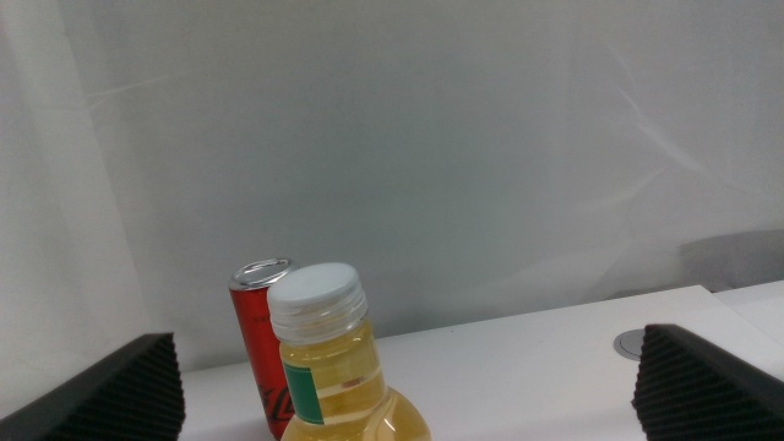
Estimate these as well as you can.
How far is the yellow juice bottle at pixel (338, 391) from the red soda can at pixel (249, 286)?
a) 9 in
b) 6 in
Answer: a) 9 in
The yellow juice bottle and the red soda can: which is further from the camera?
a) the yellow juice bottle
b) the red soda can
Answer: b) the red soda can
